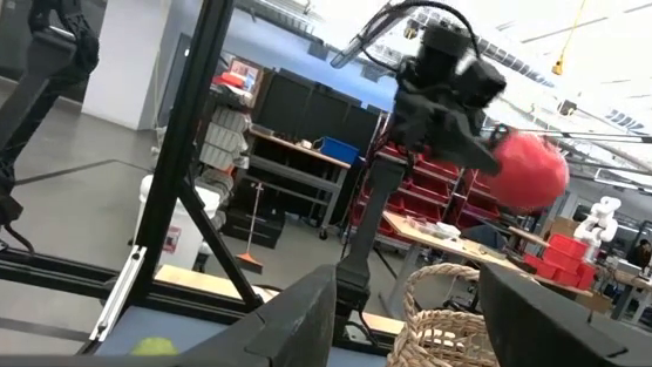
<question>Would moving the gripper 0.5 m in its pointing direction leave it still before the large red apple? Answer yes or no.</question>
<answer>No.</answer>
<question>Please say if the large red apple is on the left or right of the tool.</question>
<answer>Right.</answer>
